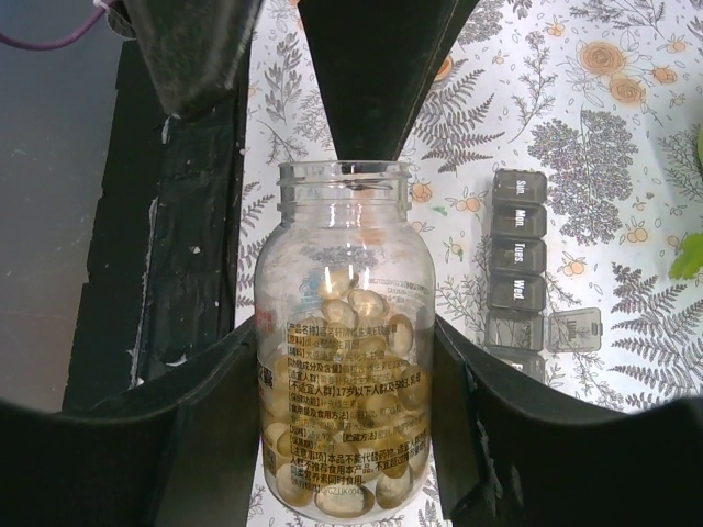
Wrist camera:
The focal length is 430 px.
What's the camera depth reading for the spot at pixel (229, 130) in millimeters? Roughly is fine.
Looks like 403 mm.
Which is closest to the camera between the spot at pixel (179, 288) and the spot at pixel (297, 451)?
The spot at pixel (297, 451) is in front.
Which sits closer to the camera, the spot at pixel (283, 121) or the spot at pixel (595, 348), in this frame?
The spot at pixel (595, 348) sits closer.
How far does the spot at pixel (109, 282) lie from the point of view of this shot in millimeters? Roughly is fine.
Approximately 357 mm.
How far would I have to move to get from the spot at pixel (595, 348) to the spot at pixel (283, 121) in a straight line in millimeters? Roughly is fine.
Around 313 mm, point to point.
Camera-to-spot at pixel (143, 360) range in millimeters? Roughly is fine.
About 333 mm from the camera.
